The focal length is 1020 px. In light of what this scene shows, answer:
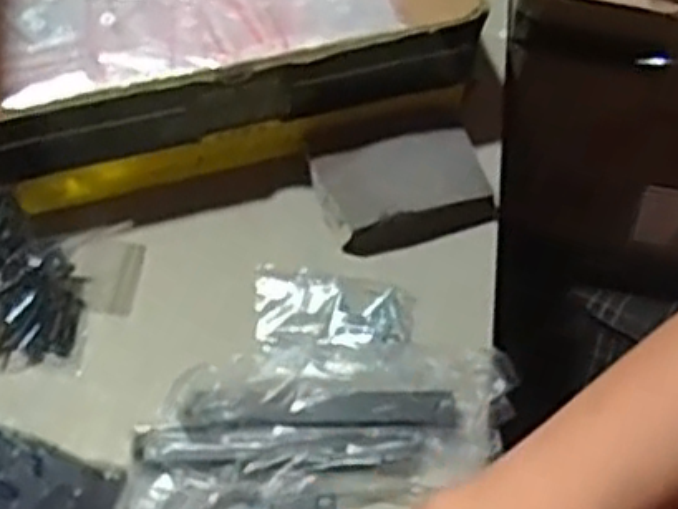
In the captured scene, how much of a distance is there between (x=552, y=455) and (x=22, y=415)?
29.5 cm

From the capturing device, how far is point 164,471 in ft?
1.710

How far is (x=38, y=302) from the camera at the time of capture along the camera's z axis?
56.9 cm

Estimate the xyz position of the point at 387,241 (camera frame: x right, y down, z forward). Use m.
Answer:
(0.028, -0.008, 0.597)

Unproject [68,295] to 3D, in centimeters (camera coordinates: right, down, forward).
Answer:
(-15.3, 2.3, 57.6)

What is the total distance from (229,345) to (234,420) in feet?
0.203

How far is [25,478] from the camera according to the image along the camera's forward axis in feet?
1.621

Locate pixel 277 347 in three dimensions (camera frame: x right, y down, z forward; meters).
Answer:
(-0.034, 0.051, 0.561)

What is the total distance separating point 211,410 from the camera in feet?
1.729

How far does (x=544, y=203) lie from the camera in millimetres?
810

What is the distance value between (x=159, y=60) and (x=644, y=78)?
1.064ft

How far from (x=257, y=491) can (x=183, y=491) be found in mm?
38

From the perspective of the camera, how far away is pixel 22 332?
0.568 meters

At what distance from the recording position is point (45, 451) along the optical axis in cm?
51.6

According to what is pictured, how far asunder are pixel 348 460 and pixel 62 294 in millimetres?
188

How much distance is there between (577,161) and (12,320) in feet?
1.399

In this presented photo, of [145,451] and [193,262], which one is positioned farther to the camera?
[193,262]

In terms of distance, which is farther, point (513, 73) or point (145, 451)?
point (513, 73)

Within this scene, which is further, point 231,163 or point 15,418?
point 231,163

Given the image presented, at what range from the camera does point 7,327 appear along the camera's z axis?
567mm

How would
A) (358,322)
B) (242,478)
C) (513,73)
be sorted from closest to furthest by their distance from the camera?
(242,478) < (358,322) < (513,73)

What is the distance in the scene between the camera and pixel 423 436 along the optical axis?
0.530 m

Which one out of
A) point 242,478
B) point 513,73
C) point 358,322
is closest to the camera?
point 242,478
